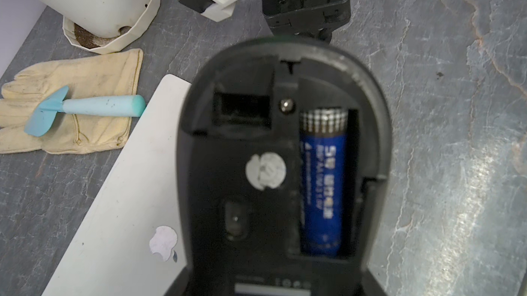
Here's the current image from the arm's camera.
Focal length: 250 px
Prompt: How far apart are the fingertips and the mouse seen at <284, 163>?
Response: approx. 54 millimeters

